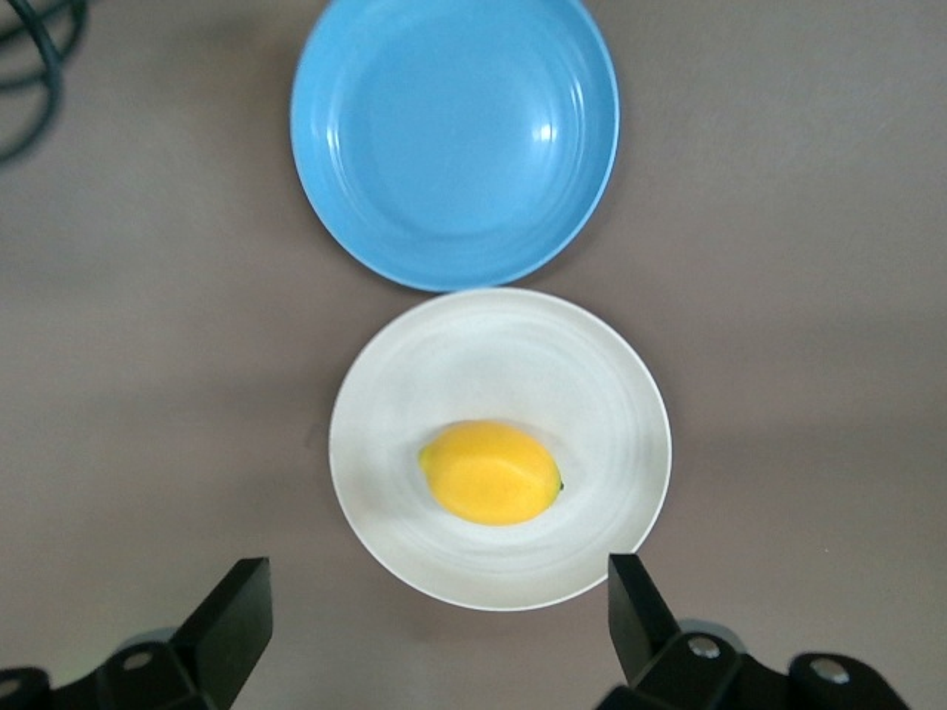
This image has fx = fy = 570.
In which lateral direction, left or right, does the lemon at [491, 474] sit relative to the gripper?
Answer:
The lemon at [491, 474]? right.
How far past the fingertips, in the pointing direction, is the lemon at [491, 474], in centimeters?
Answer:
About 17.2 cm, forward only.
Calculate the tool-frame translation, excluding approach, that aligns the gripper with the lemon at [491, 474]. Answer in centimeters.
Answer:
The gripper should go 2.1 cm to the right and 2.9 cm down.
